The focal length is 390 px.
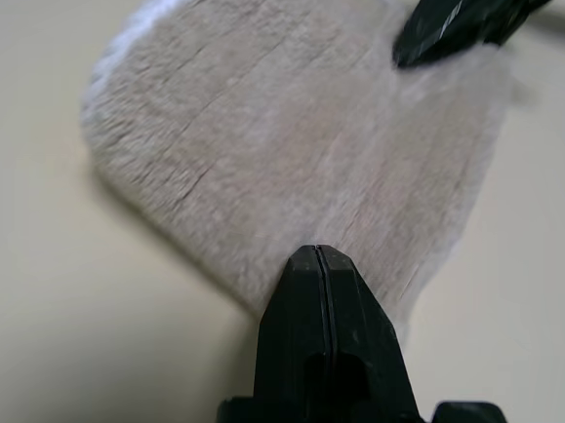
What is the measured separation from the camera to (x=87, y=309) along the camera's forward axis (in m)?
0.110

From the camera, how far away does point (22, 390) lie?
0.096m

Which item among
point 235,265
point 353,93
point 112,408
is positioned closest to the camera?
point 112,408

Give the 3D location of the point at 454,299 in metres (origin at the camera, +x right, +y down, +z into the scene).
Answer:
(0.061, 0.032, 0.137)

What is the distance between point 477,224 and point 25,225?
0.574 ft

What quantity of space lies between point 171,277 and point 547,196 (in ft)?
0.545

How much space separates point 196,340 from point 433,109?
0.174m

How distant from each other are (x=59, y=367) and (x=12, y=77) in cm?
15.4

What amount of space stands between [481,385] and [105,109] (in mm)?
173

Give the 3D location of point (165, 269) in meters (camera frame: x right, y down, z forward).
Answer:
(-0.037, 0.018, 0.120)

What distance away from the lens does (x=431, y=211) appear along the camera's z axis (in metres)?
0.178

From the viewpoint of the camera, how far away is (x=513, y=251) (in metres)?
0.152

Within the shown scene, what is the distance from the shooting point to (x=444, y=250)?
0.528ft

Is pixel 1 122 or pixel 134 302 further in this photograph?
pixel 1 122

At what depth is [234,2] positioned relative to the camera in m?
0.197

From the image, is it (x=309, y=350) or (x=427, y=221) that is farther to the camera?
(x=427, y=221)

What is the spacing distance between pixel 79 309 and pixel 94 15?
19.1 centimetres

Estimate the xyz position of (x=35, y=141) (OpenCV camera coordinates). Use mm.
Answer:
(-103, -29, 160)

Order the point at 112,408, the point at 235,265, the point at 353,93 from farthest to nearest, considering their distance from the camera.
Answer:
the point at 353,93 > the point at 235,265 > the point at 112,408

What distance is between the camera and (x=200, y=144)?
0.539ft

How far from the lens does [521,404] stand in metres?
0.117

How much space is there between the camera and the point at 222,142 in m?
0.167

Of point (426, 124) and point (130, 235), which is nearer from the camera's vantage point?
point (130, 235)
